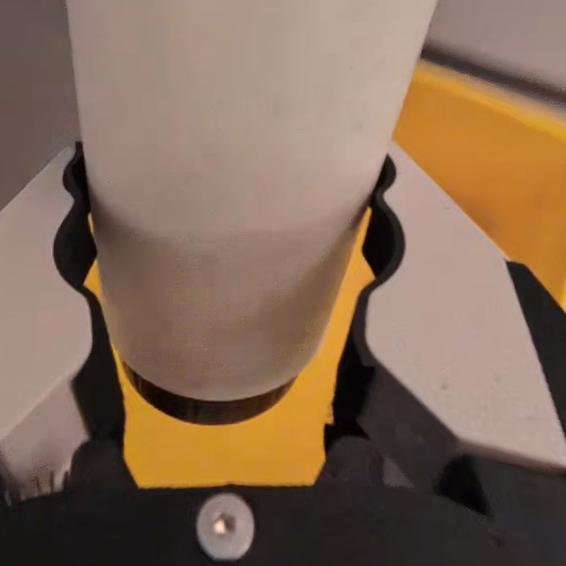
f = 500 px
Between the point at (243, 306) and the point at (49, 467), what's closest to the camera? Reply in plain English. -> Measured from the camera, the closer of the point at (243, 306) and the point at (49, 467) is the point at (49, 467).
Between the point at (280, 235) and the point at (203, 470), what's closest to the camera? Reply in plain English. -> Measured from the camera, the closer of the point at (280, 235) and the point at (203, 470) is the point at (280, 235).
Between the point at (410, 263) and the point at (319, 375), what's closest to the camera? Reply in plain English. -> Measured from the camera, the closer of the point at (410, 263) and the point at (319, 375) is the point at (410, 263).
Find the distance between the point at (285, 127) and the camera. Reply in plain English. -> The scene depth at the point at (285, 127) is 0.079 m.
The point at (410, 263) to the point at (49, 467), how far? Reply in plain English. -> Going straight from the point at (410, 263) to the point at (49, 467) covers 0.065 m.
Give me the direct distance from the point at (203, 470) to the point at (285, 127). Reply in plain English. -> Measured in 3D, the distance from the point at (203, 470) to the point at (285, 127) is 0.275 m.
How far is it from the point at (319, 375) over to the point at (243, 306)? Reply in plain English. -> Going straight from the point at (319, 375) to the point at (243, 306) covers 0.221 m.
